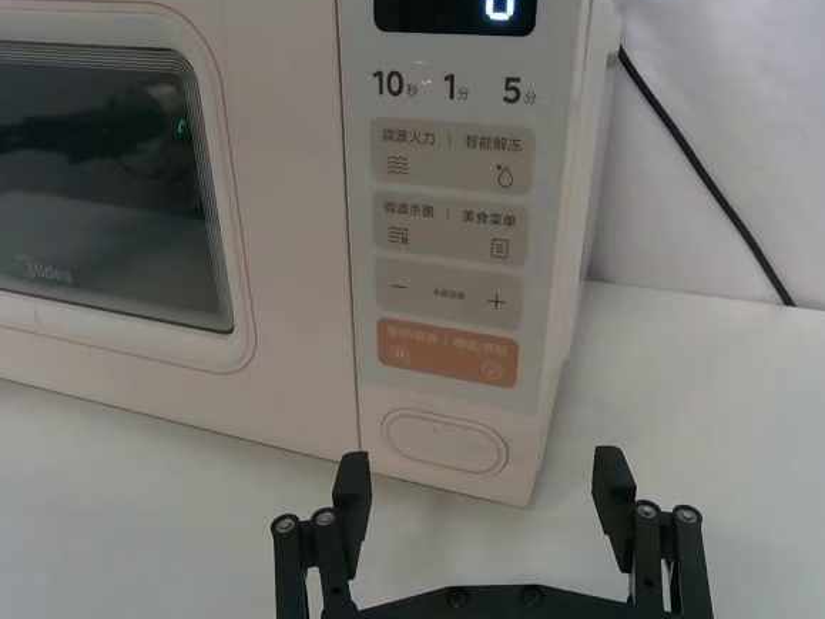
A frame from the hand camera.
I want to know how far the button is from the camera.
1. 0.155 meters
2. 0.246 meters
2

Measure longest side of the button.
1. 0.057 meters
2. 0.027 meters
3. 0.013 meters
1

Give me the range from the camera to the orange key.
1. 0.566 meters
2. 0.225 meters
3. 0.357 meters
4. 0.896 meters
2

